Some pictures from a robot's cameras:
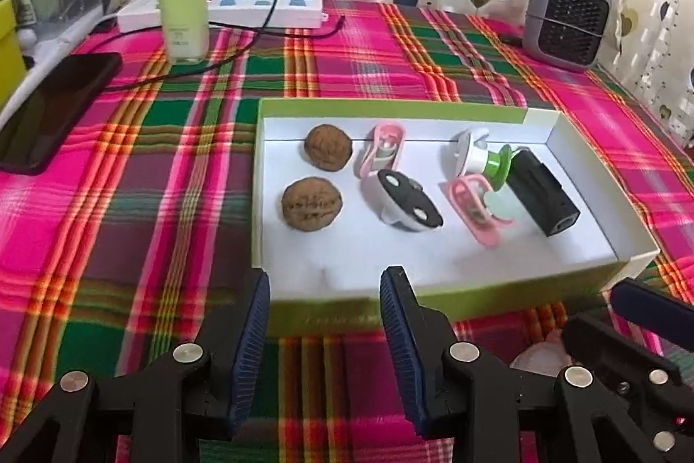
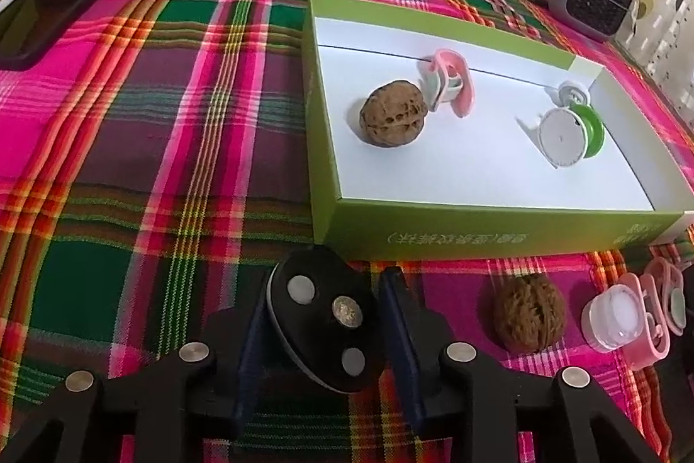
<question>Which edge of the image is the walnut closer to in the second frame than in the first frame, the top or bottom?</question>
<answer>top</answer>
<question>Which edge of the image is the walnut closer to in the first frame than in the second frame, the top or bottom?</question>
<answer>bottom</answer>
